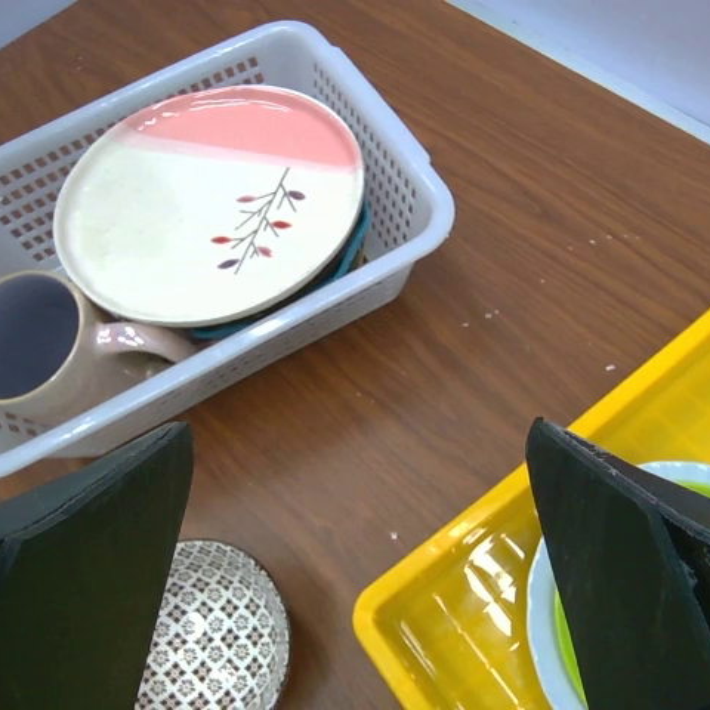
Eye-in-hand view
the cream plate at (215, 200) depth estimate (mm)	390
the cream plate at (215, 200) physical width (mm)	207
